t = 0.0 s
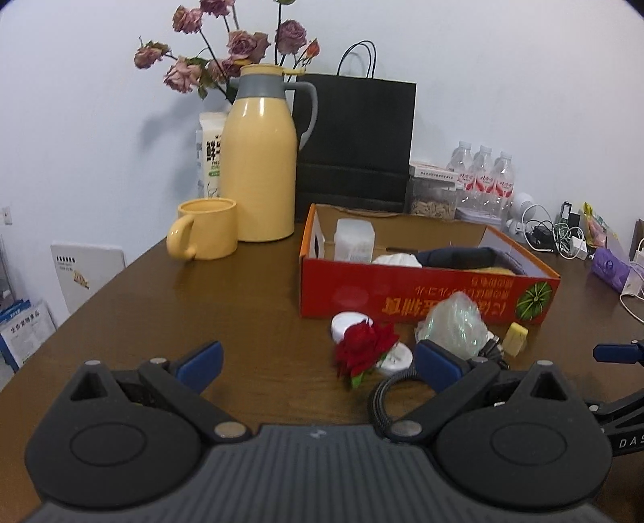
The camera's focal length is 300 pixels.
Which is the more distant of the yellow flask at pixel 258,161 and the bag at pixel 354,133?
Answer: The more distant is the bag.
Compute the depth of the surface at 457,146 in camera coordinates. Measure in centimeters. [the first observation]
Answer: Close to 66.1 centimeters.
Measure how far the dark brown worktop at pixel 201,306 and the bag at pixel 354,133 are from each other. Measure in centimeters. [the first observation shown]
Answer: About 45.2 centimeters.
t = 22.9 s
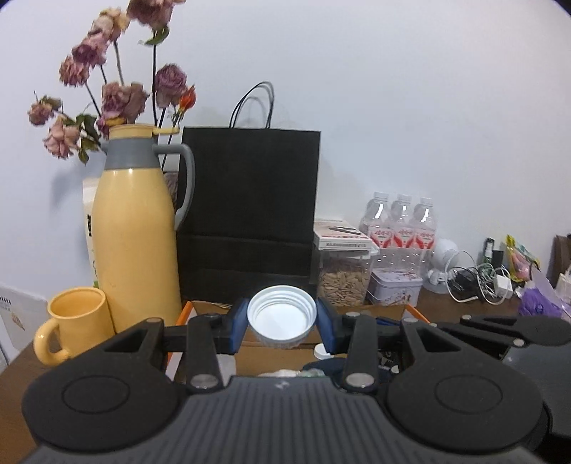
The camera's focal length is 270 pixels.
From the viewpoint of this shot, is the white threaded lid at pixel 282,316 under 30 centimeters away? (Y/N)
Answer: Y
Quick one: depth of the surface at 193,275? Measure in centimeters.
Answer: Estimated at 48.4 centimeters.
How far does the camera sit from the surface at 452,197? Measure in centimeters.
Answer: 59.5 centimeters from the camera.
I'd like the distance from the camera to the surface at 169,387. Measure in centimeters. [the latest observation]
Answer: Looks like 5.4 centimeters.
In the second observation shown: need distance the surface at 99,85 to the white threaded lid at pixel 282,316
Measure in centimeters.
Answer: Best guess: 70.3 centimeters.
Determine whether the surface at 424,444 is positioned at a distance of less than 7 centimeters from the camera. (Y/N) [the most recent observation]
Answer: Y
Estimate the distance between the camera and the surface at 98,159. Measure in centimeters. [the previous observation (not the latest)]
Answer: About 69.7 centimeters from the camera.
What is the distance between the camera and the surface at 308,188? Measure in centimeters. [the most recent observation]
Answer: Depth: 45.3 centimeters.
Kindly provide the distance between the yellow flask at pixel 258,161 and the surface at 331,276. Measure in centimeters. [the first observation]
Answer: Just about 26.6 centimeters.
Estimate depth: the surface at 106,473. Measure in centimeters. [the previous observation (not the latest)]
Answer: It's about 3.6 centimeters away.
